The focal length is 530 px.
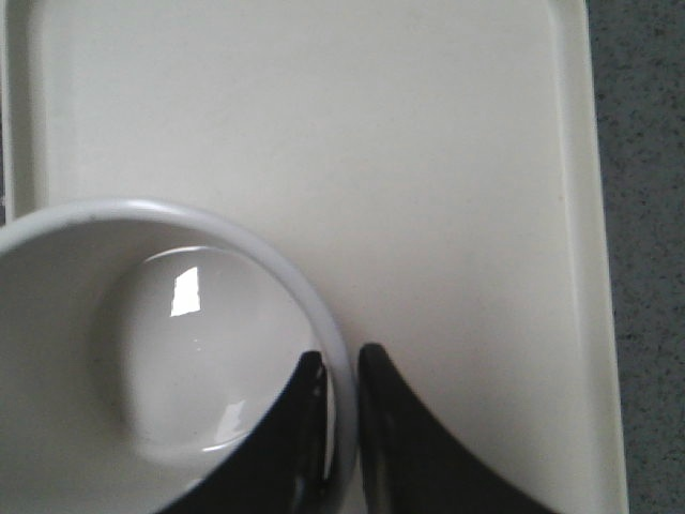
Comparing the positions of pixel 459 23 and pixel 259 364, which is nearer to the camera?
pixel 259 364

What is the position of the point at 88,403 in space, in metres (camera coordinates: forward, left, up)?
(0.172, 0.081, -0.051)

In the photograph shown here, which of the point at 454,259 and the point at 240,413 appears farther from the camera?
the point at 454,259

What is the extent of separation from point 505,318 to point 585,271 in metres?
0.038

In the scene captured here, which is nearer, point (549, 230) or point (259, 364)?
point (259, 364)

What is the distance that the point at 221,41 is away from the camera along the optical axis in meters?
0.203

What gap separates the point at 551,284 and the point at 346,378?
0.444ft

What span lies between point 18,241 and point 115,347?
0.258ft

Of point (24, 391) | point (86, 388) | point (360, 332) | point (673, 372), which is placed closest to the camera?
point (24, 391)

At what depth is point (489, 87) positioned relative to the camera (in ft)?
0.713

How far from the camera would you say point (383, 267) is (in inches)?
8.18

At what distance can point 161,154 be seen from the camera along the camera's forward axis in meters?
0.197

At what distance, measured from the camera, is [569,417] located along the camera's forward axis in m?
0.215

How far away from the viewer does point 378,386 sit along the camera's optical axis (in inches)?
3.79

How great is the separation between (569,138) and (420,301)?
0.300 feet

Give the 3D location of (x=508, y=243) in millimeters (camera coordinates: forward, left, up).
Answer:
(215, -69, 0)

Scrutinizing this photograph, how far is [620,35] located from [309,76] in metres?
0.137

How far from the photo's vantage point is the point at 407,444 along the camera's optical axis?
7.7 cm

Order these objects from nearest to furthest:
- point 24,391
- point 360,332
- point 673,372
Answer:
point 24,391, point 360,332, point 673,372

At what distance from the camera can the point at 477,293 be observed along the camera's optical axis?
8.36 inches

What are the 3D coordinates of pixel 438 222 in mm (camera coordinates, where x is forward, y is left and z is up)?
(212, -40, 9)

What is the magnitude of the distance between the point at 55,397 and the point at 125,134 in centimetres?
9.4

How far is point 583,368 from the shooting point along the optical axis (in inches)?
8.47
